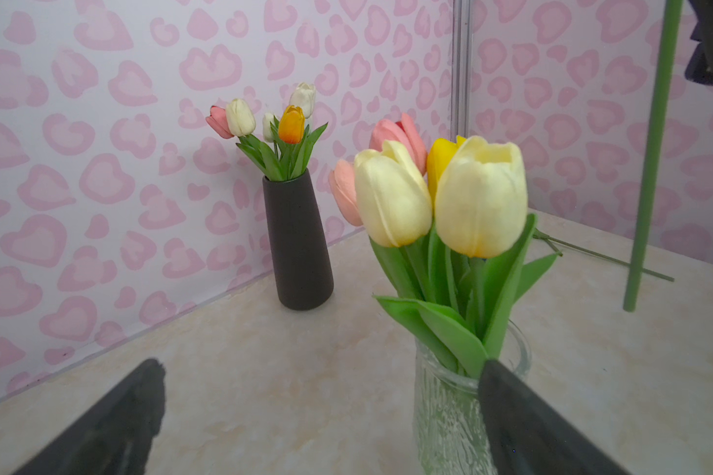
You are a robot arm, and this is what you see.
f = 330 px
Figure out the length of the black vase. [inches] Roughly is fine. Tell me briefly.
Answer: About 8in.
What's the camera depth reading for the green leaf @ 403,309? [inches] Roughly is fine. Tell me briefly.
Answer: Estimated at 6in.
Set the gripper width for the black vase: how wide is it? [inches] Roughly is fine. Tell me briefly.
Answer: I'd say 3in.
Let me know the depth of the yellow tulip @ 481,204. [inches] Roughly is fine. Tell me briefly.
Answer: Maybe 5in.
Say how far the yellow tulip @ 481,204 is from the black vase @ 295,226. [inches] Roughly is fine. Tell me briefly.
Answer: That's roughly 15in.
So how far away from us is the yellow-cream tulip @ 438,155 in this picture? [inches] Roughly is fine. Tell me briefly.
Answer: I'd say 8in.
